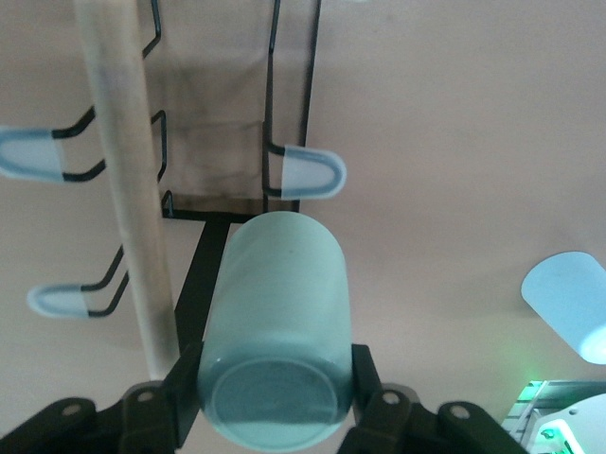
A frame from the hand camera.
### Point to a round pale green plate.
Not in the image.

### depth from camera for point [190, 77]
25.5cm.

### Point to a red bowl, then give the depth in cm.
Not in frame.

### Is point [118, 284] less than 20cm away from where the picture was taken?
No.

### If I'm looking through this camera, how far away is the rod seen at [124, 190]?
10.6cm.

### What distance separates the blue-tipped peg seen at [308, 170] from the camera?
13.3cm.

